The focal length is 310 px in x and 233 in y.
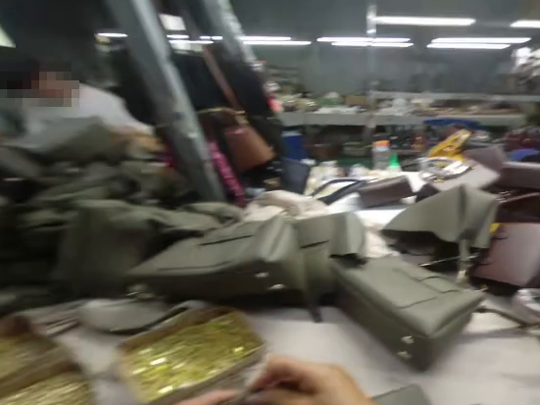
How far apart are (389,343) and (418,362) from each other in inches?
2.34

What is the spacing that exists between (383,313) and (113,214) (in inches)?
20.54

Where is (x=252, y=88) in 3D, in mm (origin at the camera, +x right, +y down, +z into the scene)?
(-23, -363, 903)

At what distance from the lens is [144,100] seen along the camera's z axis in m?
0.855

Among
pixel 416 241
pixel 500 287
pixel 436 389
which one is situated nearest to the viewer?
pixel 436 389

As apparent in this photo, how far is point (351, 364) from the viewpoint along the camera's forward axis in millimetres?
398

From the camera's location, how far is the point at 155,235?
0.700 meters

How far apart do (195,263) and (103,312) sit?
0.237m

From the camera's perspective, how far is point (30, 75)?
207.7 cm

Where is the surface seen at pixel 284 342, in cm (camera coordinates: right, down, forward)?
(1.6, 30.4, 48.3)

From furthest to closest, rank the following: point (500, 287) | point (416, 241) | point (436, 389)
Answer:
point (416, 241) > point (500, 287) > point (436, 389)

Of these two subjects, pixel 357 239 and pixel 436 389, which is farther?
pixel 357 239

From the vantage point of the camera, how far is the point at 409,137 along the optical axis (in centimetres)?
217.0

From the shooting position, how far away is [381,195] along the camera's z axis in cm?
100.3

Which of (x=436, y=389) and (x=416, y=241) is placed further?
(x=416, y=241)

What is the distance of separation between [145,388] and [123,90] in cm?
79.5

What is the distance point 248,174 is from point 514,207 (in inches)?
28.53

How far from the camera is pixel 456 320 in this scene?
36.1 cm

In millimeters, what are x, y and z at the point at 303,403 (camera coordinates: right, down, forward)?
(21, 221, 228)

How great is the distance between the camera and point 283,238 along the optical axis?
21.75 inches

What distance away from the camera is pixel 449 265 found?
604mm

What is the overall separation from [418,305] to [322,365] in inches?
8.08
